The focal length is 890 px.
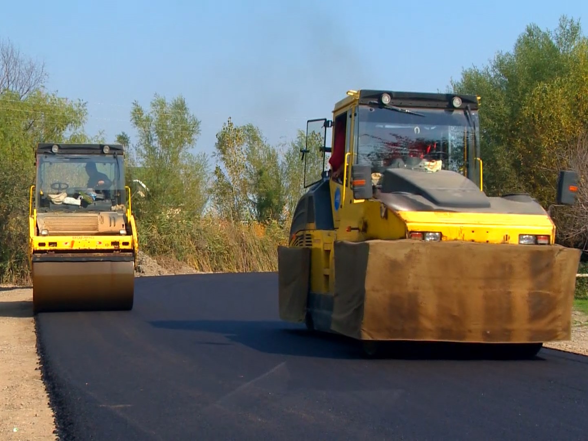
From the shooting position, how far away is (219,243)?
3674 cm

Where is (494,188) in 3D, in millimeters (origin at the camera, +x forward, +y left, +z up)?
(29541, -6626, 1047)

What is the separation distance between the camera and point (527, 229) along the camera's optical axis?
9288 millimetres

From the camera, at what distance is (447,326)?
8962mm

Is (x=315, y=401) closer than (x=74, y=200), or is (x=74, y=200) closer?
(x=315, y=401)

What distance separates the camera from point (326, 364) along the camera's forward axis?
9.15 m

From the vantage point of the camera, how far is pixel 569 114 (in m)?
25.7

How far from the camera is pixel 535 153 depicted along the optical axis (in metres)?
27.0

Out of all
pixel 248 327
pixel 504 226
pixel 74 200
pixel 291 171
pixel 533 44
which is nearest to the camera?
pixel 504 226

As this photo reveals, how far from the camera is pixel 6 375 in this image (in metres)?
9.45

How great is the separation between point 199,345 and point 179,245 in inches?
1000

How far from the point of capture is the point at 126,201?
17.0m

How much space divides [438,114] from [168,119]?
3549 cm

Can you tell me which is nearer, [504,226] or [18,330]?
[504,226]

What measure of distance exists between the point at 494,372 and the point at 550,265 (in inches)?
51.7

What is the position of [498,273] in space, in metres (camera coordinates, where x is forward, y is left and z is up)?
(8.97, -2.06, -0.54)

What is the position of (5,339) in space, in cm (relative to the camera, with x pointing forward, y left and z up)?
(1312, 428, -176)

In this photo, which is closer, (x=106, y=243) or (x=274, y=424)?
(x=274, y=424)

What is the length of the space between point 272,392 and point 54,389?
7.00ft

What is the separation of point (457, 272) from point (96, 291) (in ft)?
27.5

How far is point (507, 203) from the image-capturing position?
31.7ft

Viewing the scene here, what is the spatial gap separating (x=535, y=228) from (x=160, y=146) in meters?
35.8

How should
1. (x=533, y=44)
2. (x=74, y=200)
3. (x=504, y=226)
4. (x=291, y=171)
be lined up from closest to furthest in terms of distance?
(x=504, y=226)
(x=74, y=200)
(x=533, y=44)
(x=291, y=171)
